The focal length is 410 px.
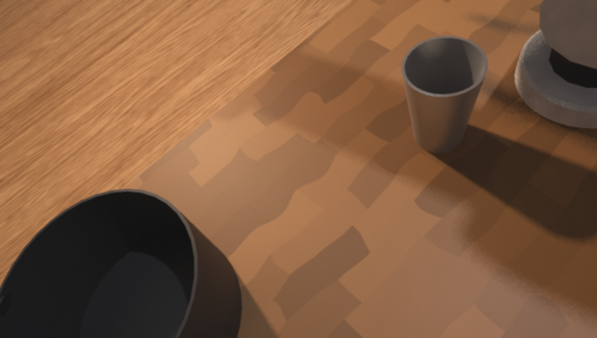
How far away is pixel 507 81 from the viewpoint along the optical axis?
50.6 centimetres

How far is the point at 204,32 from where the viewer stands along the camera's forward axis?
1.796 metres

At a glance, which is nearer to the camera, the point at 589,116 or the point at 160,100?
the point at 589,116

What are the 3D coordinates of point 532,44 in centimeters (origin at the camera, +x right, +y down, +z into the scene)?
(27.3, -14.5, 48.2)

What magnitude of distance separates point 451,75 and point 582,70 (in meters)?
0.128

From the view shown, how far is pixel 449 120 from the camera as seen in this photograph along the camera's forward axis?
0.413 metres

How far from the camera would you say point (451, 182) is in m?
0.457

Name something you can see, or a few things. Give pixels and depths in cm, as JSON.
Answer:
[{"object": "cup", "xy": [442, 76], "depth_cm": 45.2}]

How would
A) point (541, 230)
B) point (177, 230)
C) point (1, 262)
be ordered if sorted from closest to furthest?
point (541, 230) < point (177, 230) < point (1, 262)

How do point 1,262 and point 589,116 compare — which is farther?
point 1,262

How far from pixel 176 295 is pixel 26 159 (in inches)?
60.32

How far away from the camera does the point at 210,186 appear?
53.1cm

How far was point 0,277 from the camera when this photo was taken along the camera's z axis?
1.382 m

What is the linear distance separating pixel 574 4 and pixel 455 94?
124mm

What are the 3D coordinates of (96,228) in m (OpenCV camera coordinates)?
(-0.219, 0.065, 0.450)

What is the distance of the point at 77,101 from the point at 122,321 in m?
1.568

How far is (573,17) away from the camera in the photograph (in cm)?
36.9

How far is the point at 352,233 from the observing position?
17.85 inches
